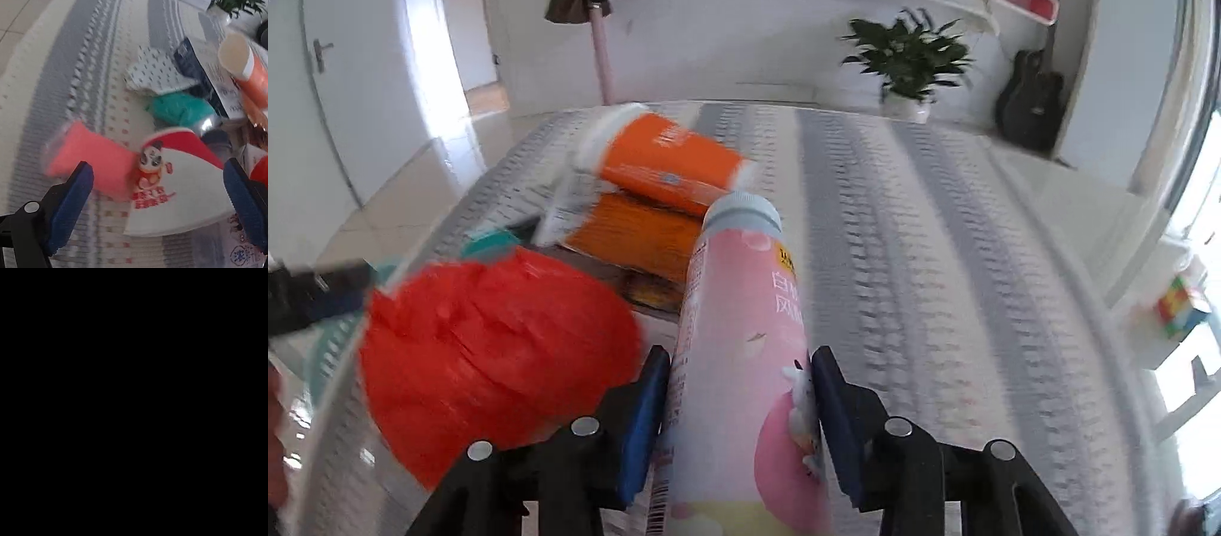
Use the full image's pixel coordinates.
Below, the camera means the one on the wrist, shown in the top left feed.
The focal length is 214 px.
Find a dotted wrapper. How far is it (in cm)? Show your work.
Pixel: (152, 70)
Edge pixels: (128, 65), (195, 80)
Apparent span = √((195 - 128)² + (80 - 65)²) = 69 px
Real span ≈ 8.1 cm
Depth = focal length · real span / apparent span = 214 · 8.1 / 69 = 25.1 cm
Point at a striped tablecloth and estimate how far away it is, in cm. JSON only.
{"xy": [90, 45], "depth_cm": 23.5}
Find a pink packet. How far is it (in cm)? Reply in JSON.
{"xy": [86, 153], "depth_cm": 14.7}
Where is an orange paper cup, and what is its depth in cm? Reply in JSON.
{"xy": [250, 66], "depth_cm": 24.5}
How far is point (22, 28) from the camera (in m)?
0.69
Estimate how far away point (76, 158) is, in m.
0.14
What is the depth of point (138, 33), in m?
0.29
